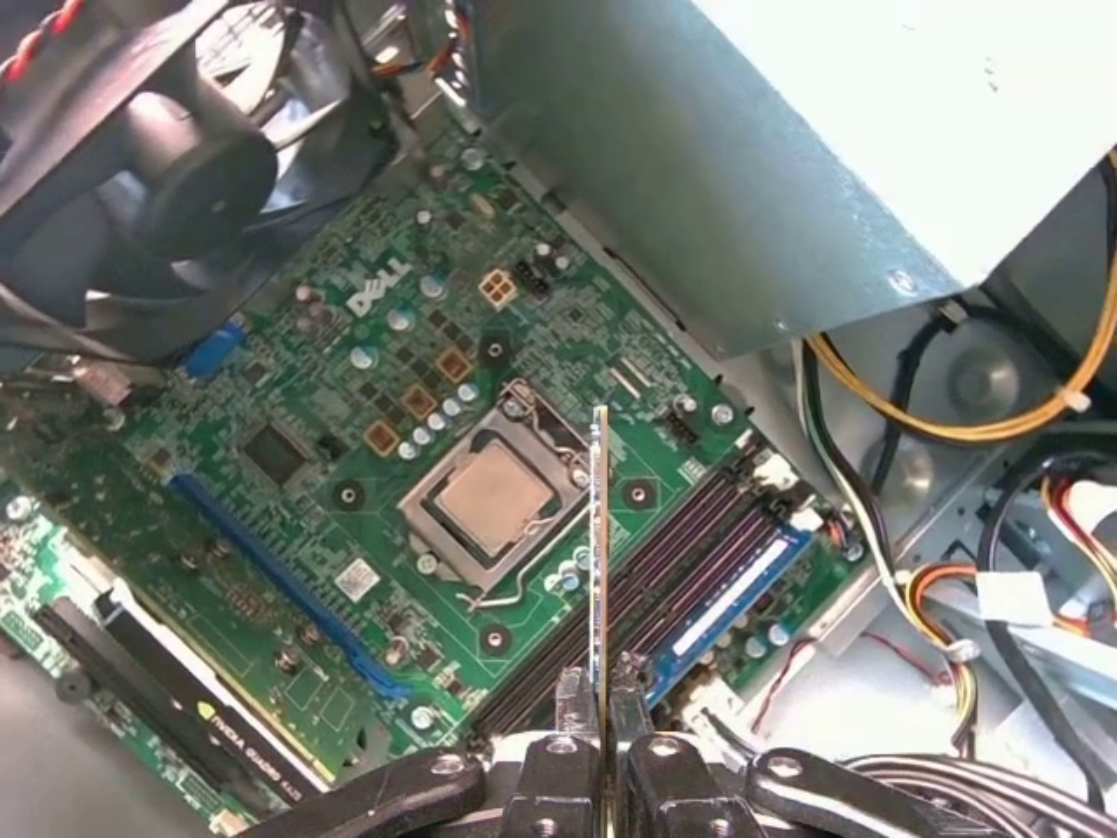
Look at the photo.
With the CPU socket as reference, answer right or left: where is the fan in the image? left
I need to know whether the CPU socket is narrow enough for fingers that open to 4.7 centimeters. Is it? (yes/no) no
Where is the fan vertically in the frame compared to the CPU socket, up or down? up
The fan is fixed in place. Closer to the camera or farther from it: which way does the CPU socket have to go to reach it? closer
